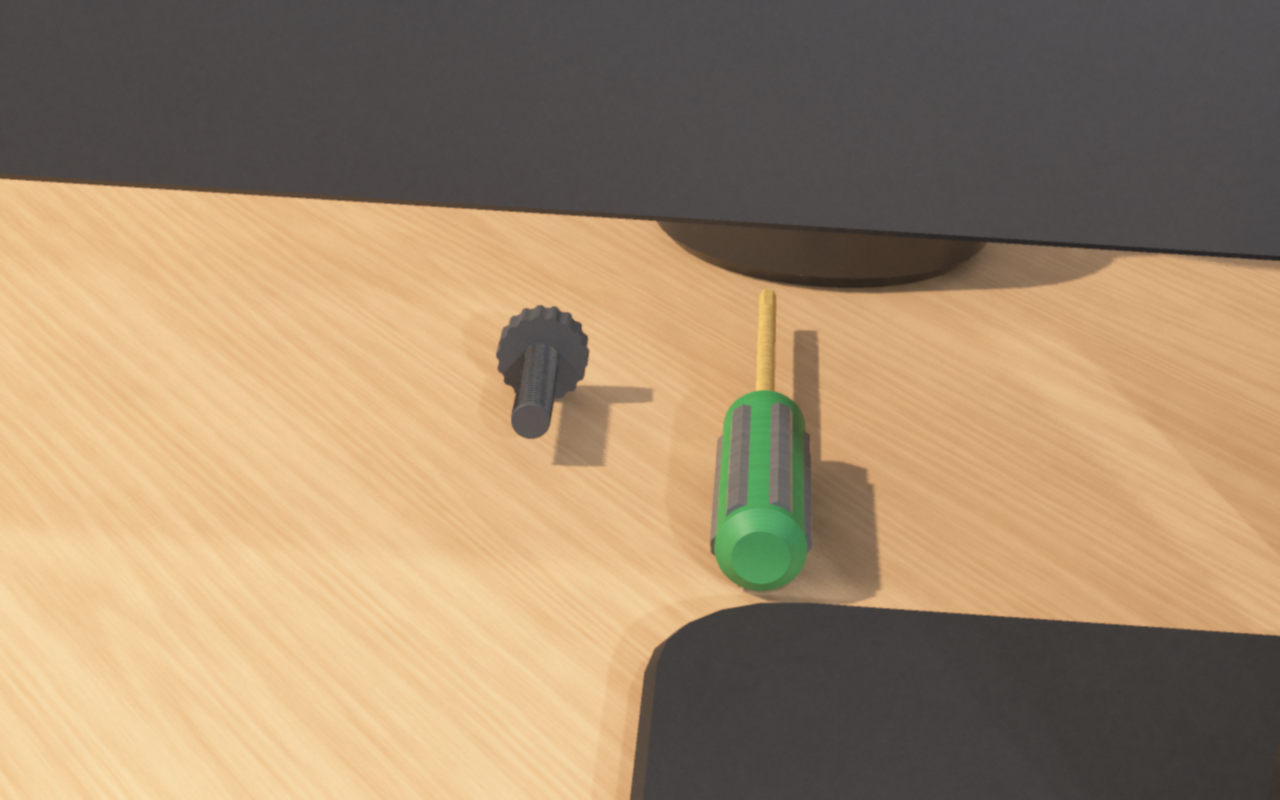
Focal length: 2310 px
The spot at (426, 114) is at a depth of 10.6 inches.
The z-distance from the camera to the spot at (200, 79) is 10.6 inches.
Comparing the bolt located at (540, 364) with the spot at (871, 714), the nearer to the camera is the spot at (871, 714).
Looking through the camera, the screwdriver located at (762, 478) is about 16.4 inches away.
